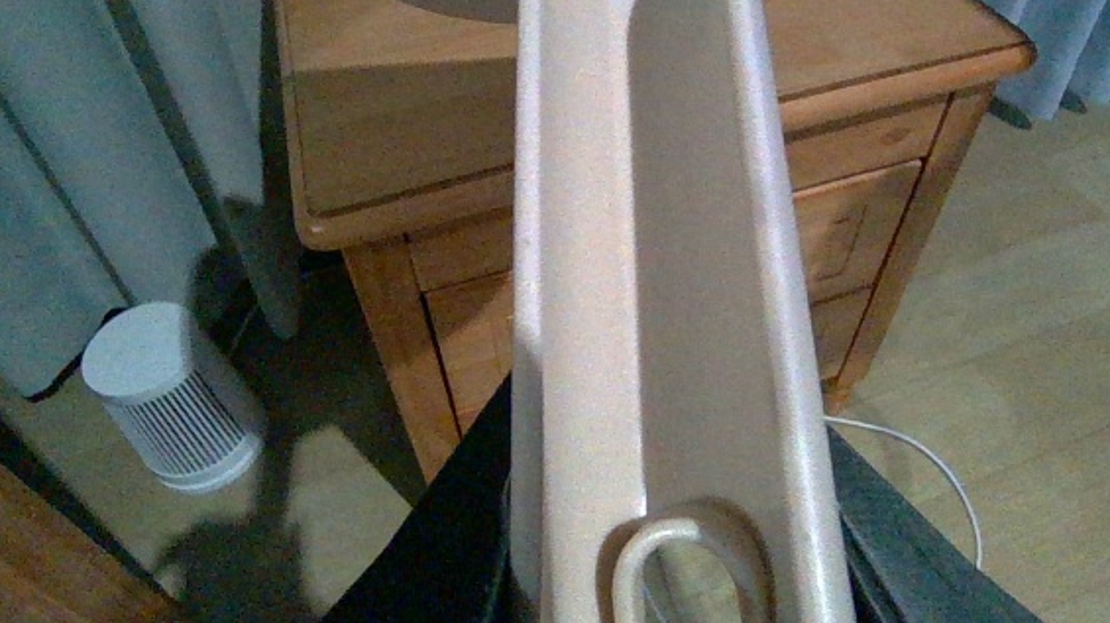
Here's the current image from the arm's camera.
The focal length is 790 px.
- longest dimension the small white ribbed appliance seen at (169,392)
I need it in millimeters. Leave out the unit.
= 213
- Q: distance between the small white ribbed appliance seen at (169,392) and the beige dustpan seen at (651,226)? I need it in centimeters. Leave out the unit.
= 76.7
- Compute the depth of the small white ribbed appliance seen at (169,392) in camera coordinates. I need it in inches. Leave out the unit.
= 29.0
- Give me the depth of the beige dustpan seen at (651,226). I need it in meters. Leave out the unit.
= 0.098
